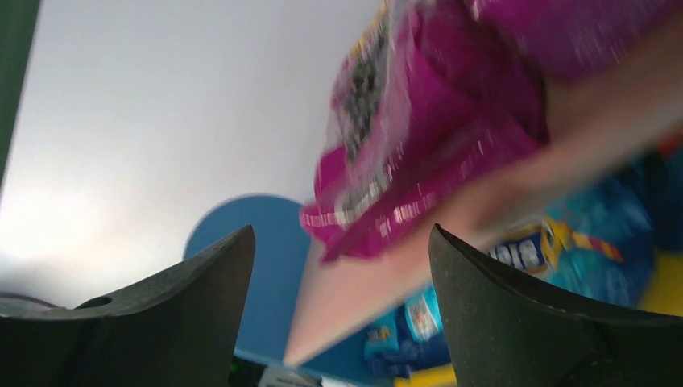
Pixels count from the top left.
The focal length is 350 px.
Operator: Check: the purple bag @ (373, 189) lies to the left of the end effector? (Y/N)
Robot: N.
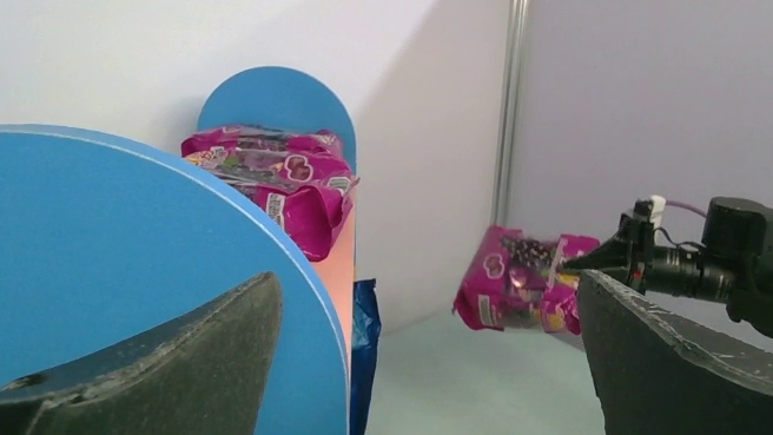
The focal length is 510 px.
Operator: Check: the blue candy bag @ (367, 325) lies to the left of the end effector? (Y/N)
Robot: Y.
